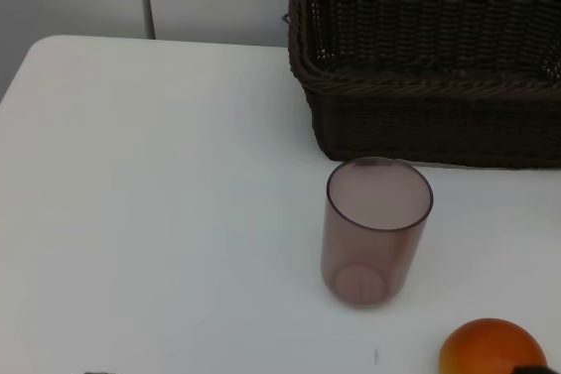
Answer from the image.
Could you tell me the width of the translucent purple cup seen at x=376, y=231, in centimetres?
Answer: 6.5 centimetres
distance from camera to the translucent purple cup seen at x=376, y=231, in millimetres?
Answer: 379 millimetres
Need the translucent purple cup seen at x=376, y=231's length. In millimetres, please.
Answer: 109 millimetres
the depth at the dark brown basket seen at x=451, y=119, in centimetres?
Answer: 49.8 centimetres
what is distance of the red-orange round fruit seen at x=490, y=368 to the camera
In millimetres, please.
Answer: 382 millimetres
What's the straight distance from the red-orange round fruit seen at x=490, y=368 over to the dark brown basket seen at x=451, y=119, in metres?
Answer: 0.213 metres
